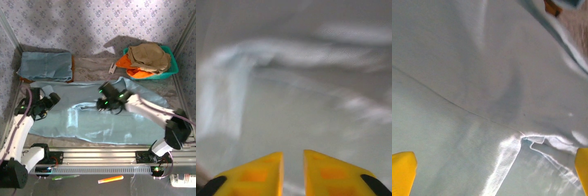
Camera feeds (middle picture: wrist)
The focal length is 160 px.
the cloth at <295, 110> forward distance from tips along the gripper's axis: 0.13 metres
